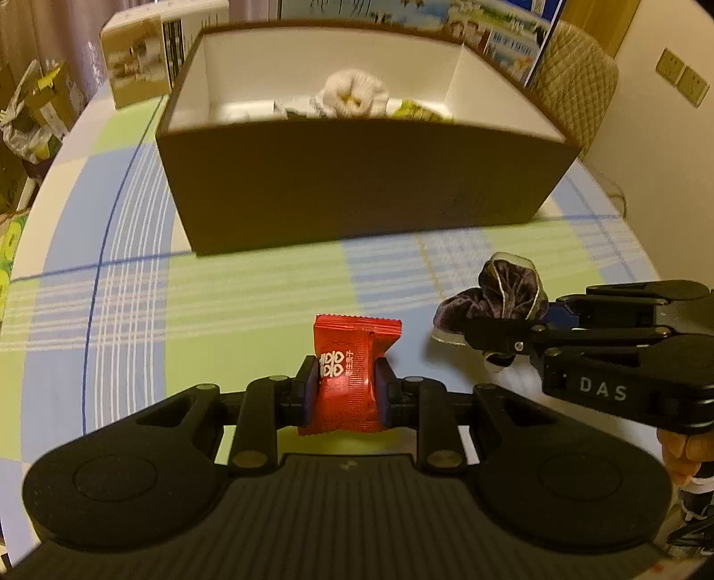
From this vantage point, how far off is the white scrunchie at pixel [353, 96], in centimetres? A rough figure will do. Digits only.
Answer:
34
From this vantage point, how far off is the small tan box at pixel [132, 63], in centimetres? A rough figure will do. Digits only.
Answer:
30
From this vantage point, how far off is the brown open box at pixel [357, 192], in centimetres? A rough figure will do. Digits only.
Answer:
24
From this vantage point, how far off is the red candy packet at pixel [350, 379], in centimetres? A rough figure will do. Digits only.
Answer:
14
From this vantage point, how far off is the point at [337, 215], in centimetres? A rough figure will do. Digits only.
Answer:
25
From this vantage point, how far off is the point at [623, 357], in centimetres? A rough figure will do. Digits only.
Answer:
9
